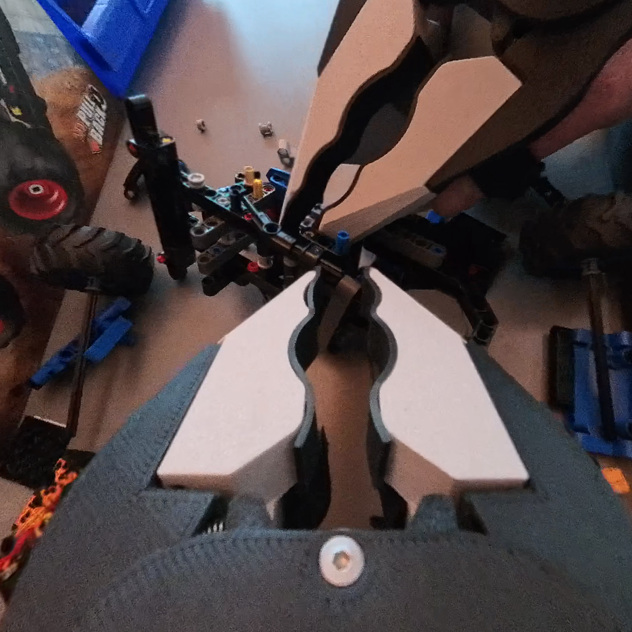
> Judge whether the point at [486, 367] lies more than 4cm away from the camera.
A. No B. Yes
B. Yes
> Say which is nearer to the lens: the point at [438, 97] or the point at [482, 261].
A. the point at [482, 261] B. the point at [438, 97]
B. the point at [438, 97]
> Of the two, the point at [396, 242] and the point at [570, 155], which is closest to the camera?
A. the point at [570, 155] B. the point at [396, 242]
B. the point at [396, 242]
> What is the depth value of the point at [121, 152]?
A. 28.8cm B. 59.6cm
A. 28.8cm
> The point at [133, 63] — depth?
A. 31.0cm B. 44.5cm
A. 31.0cm
